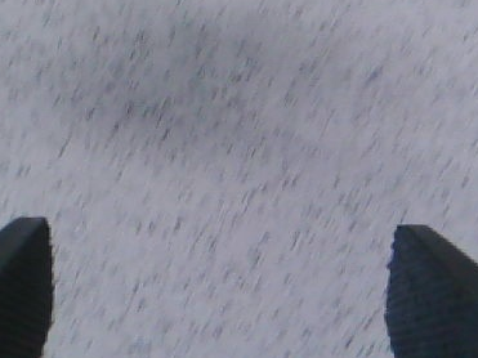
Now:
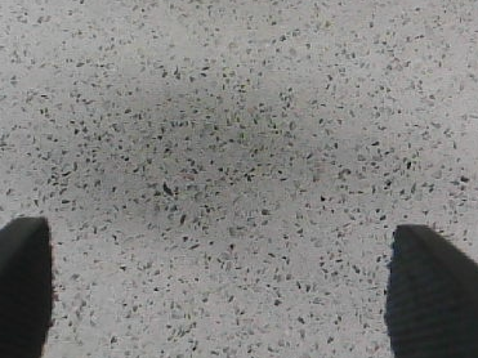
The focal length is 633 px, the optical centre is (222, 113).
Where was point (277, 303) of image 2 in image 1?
out of view
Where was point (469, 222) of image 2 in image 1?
out of view
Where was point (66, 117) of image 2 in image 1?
hidden
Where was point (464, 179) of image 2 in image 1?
hidden
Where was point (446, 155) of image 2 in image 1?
hidden
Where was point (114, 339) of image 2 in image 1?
out of view
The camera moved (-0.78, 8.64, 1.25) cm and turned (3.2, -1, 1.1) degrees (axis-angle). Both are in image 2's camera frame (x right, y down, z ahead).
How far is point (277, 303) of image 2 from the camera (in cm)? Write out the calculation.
Match in image 1: out of view, so can't triangulate
Estimated depth ≈ 23.9 cm
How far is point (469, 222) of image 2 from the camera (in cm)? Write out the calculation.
Match in image 1: out of view, so can't triangulate
Estimated depth ≈ 24.9 cm
